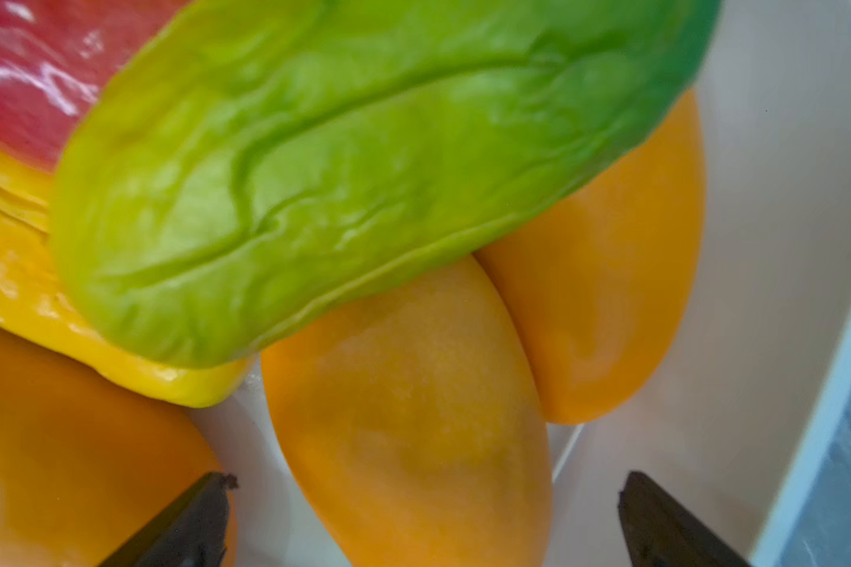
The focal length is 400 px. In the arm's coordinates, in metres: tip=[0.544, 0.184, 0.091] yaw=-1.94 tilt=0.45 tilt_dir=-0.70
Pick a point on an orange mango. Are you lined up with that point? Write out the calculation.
Orange mango: at (408, 442)
Going straight down, the gripper lands at: (423, 482)
Offset right in the image ≈ -0.004 m
Offset up in the image ≈ 0.009 m
Image right, in the arm's axes = (cos(yaw), sin(yaw)) = (cos(-1.94), sin(-1.94)) = (-0.361, -0.933)
Image up, in the arm's axes = (-sin(yaw), cos(yaw)) = (0.933, -0.361)
Move = offset right · image right + offset up · image up = -0.004 · (-0.361, -0.933) + 0.009 · (0.933, -0.361) = (0.010, 0.000) m
Target = tip + move = (0.544, 0.184) + (0.010, 0.000) = (0.554, 0.184) m
Length of the move = √(0.010² + 0.000²) = 0.010 m
Lined up (within 0.02 m)? 0.010 < 0.02, so yes
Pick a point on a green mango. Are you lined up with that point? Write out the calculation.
Green mango: at (359, 134)
Going straight down, the gripper lands at: (423, 482)
Offset right in the image ≈ -0.015 m
Offset up in the image ≈ 0.068 m
Image right, in the arm's axes = (cos(yaw), sin(yaw)) = (cos(-1.94), sin(-1.94)) = (-0.361, -0.933)
Image up, in the arm's axes = (-sin(yaw), cos(yaw)) = (0.933, -0.361)
Move = offset right · image right + offset up · image up = -0.015 · (-0.361, -0.933) + 0.068 · (0.933, -0.361) = (0.069, -0.011) m
Target = tip + move = (0.544, 0.184) + (0.069, -0.011) = (0.613, 0.173) m
Length of the move = √(0.069² + (-0.011)²) = 0.070 m
Lined up (within 0.02 m)? 0.070 ≥ 0.02, so no
